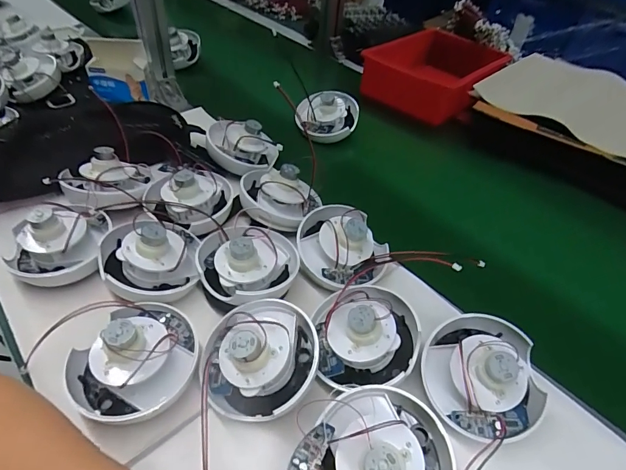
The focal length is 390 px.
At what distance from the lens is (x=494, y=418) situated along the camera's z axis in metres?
0.334

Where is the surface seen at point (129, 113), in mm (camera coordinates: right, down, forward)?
(-252, -167, 542)

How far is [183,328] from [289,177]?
0.218 meters

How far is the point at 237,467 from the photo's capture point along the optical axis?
32.2cm

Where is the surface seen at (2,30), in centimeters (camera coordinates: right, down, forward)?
(-57.5, -37.8, 72.9)

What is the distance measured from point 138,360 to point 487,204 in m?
0.594

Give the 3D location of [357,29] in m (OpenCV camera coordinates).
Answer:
(0.103, -0.475, 0.911)

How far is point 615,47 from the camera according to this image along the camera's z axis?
1.387 metres

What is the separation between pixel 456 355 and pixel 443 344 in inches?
1.19

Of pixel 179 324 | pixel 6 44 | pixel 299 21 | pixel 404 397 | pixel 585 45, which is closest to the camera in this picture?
pixel 404 397

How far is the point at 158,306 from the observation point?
0.377m

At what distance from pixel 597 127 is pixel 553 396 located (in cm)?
64.4

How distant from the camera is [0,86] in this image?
61.4 cm

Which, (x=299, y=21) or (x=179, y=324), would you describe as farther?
(x=299, y=21)

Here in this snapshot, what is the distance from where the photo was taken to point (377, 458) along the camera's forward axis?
0.877 feet

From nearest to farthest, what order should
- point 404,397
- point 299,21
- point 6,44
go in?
1. point 404,397
2. point 6,44
3. point 299,21

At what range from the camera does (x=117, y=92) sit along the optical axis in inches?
25.80

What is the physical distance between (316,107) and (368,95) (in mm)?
198

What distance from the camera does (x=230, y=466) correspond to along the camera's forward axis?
321 millimetres

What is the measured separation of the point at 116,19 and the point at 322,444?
110.0 cm

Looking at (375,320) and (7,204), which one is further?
(7,204)

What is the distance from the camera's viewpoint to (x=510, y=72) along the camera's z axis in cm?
76.7
